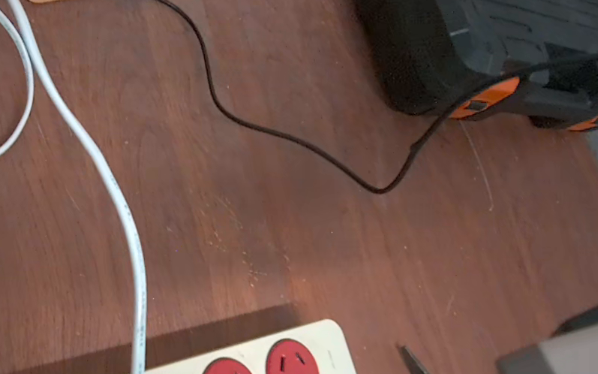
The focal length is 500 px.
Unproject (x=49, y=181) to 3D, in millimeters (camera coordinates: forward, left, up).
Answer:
(250, 134, 4)

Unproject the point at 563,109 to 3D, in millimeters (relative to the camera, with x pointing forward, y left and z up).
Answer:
(591, -232, 65)

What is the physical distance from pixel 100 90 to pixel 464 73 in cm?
28.1

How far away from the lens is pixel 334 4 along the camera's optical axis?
0.491 m

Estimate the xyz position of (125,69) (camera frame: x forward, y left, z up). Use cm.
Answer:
(31.2, 11.1, 7.1)

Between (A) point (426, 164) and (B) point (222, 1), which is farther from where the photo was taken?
(A) point (426, 164)

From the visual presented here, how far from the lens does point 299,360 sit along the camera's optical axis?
0.942 ft

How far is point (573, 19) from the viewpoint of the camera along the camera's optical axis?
1.932 ft

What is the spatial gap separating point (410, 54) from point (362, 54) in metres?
0.046

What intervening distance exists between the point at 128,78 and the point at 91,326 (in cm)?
15.1

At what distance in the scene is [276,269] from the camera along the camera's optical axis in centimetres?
33.7

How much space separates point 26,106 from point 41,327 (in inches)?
4.46

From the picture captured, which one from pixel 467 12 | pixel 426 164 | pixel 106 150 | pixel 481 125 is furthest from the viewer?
pixel 481 125

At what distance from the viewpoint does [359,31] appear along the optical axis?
49.9 centimetres

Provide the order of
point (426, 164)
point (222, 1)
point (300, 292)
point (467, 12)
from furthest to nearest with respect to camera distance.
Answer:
point (426, 164)
point (467, 12)
point (222, 1)
point (300, 292)

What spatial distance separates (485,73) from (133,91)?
0.907ft

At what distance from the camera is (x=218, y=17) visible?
387 mm

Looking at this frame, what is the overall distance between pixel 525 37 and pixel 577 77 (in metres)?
0.121

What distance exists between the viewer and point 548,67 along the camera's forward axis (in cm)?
51.9

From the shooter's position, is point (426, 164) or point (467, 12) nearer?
point (467, 12)

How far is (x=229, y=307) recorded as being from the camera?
0.302 m

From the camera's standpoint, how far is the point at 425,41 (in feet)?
1.484

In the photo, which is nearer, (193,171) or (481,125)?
(193,171)
